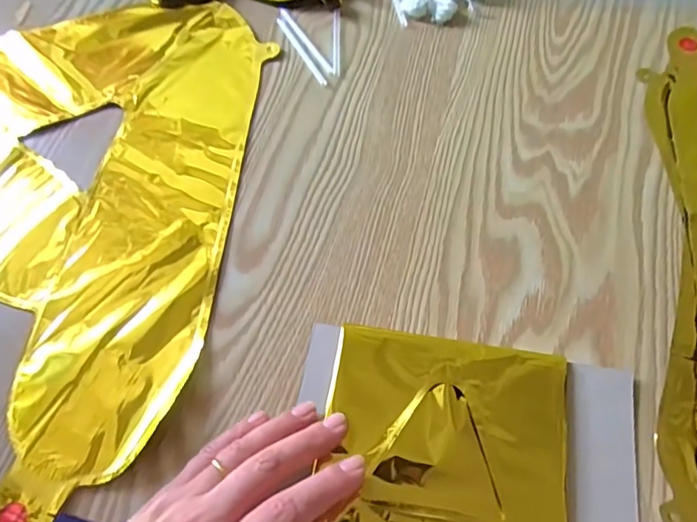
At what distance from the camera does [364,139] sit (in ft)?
1.325

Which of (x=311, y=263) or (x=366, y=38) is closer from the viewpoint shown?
(x=311, y=263)

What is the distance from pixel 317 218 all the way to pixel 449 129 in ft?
0.412

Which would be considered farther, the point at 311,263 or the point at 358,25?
the point at 358,25

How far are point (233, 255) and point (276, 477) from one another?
15.7cm

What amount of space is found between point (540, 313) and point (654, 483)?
11.2 centimetres

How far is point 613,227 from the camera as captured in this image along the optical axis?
36.5 centimetres

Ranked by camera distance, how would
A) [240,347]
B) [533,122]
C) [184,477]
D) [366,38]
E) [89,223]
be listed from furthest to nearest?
[366,38] → [533,122] → [89,223] → [240,347] → [184,477]

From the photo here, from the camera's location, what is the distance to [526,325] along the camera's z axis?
0.333 m

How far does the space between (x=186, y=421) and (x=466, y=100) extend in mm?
309

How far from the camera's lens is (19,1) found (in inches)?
18.87

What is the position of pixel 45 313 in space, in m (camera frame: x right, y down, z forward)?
(-0.192, 0.033, 0.338)

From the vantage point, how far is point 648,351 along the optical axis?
324mm

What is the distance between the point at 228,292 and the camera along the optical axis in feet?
1.131

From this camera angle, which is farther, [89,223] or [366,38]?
[366,38]

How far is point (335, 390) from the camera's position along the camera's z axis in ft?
1.005

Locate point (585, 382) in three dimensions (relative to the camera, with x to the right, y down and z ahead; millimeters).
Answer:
(140, 72, 312)

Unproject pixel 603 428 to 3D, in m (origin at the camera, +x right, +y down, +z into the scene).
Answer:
(0.146, 0.096, 0.300)

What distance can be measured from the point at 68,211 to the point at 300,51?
220 mm

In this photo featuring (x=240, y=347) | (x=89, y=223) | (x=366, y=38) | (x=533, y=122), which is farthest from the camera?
(x=366, y=38)

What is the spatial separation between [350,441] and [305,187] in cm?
18.3

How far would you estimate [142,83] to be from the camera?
430 millimetres

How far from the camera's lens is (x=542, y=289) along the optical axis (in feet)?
1.126
